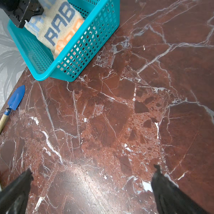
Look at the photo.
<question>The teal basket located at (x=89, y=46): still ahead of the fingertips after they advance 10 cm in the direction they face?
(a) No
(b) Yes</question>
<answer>b</answer>
